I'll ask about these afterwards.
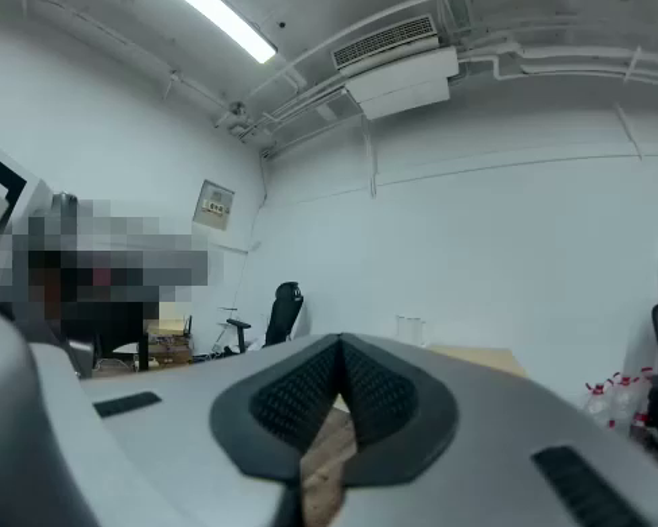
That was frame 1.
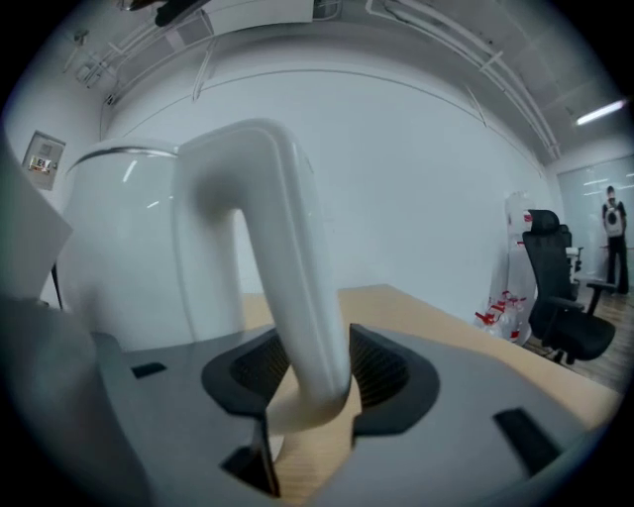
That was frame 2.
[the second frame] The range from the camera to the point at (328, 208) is 0.6 meters.
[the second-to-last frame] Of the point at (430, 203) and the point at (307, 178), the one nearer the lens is the point at (430, 203).
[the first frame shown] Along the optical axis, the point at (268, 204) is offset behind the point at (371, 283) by 0.9 meters.
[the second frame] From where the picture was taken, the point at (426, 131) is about 0.6 meters away.
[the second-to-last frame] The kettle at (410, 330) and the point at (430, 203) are 1.0 meters apart.
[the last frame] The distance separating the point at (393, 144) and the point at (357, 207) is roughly 0.4 meters.
